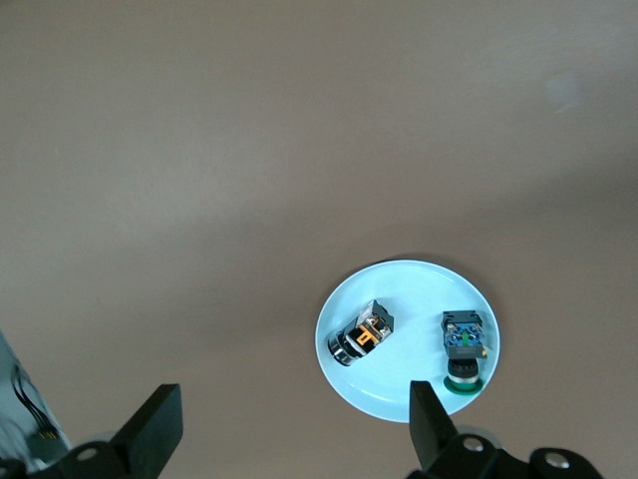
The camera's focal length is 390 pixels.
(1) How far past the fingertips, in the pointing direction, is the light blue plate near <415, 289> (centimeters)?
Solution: About 22.8 centimeters, forward only.
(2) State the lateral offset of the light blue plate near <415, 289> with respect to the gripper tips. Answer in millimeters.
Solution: Looks like 104 millimeters right.
